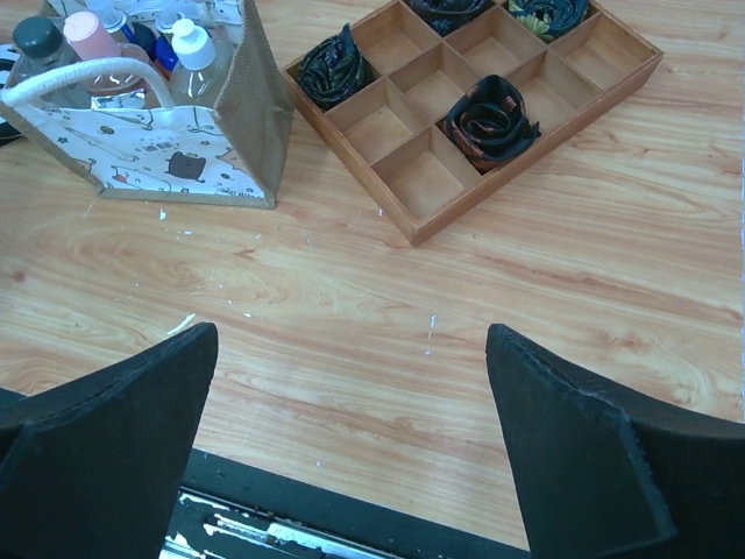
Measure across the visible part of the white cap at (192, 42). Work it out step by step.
Actual size: about 2.9 cm
Edges: (176, 52), (207, 35)
Size in pixels = sqrt((207 - 176)^2 + (52 - 35)^2) = 35 px
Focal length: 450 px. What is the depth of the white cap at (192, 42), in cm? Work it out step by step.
Depth = focal length * actual size / size in pixels = 450 * 2.9 / 35 = 37.3 cm
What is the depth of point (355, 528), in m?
0.405
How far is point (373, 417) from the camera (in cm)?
43.0
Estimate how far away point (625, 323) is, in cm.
44.4
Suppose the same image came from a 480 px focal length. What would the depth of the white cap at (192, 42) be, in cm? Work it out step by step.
Depth = focal length * actual size / size in pixels = 480 * 2.9 / 35 = 39.8 cm
